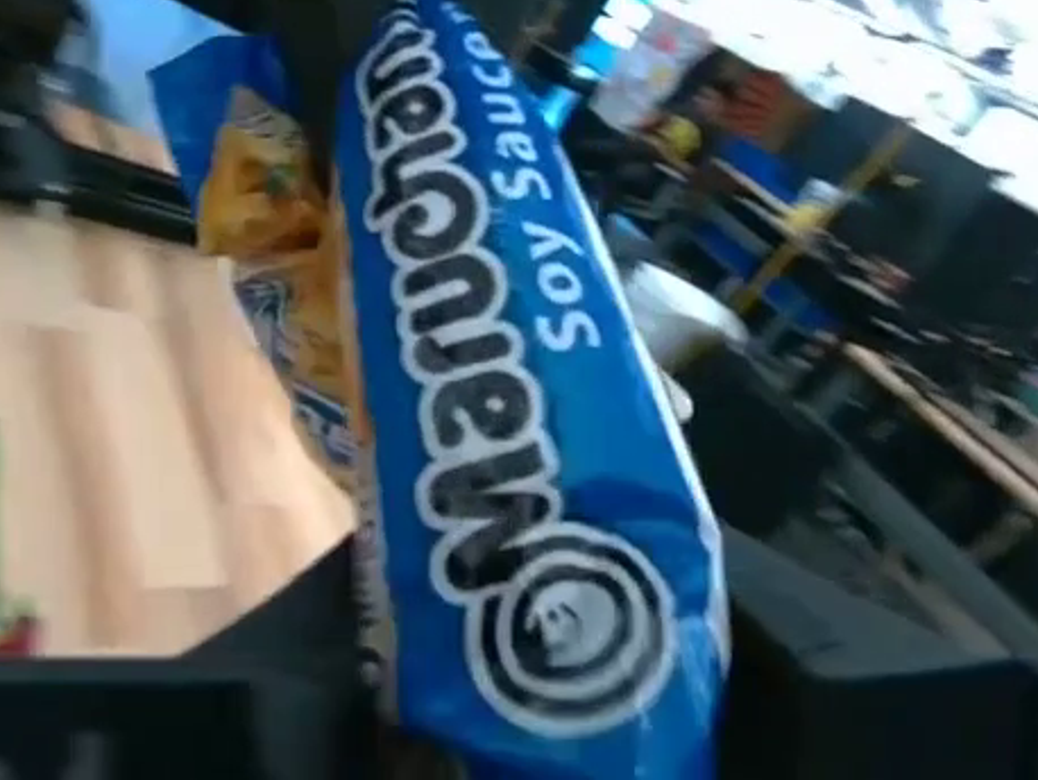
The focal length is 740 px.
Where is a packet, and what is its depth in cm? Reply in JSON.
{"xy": [545, 597], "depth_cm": 5.7}
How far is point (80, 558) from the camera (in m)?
0.31
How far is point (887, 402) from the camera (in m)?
2.59
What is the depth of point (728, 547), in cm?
7.9
